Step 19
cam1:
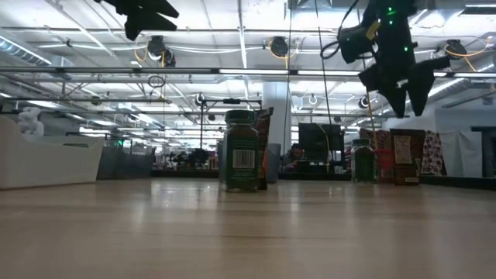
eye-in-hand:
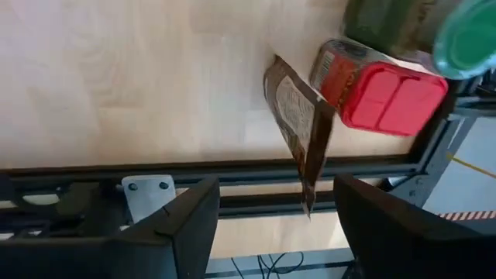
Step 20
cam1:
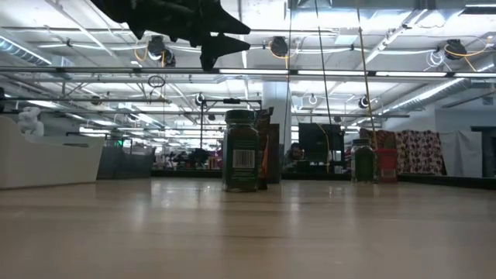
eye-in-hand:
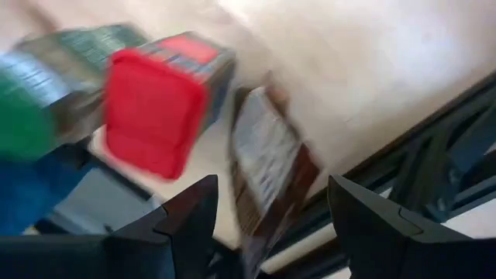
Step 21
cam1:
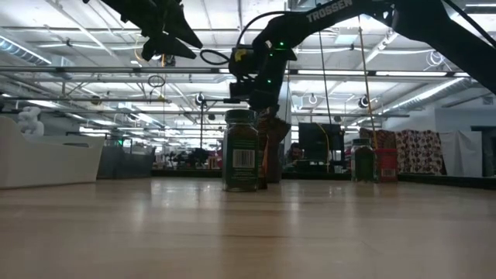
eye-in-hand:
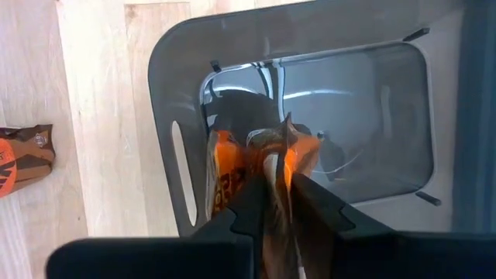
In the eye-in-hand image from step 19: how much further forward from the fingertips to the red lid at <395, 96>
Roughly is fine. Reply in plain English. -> The forward distance from the fingertips along the gripper's axis to the red lid at <395, 96> is 0.06 meters.
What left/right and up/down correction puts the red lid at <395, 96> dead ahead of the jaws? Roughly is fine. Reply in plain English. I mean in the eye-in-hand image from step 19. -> You point straight at the red lid at <395, 96> after moving 0.08 meters right and 0.02 meters up.
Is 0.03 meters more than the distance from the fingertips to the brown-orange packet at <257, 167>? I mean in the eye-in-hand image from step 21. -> yes
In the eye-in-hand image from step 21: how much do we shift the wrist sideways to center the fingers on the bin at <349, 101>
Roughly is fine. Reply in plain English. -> The lateral offset of the bin at <349, 101> from the gripper fingertips is 0.07 meters right.
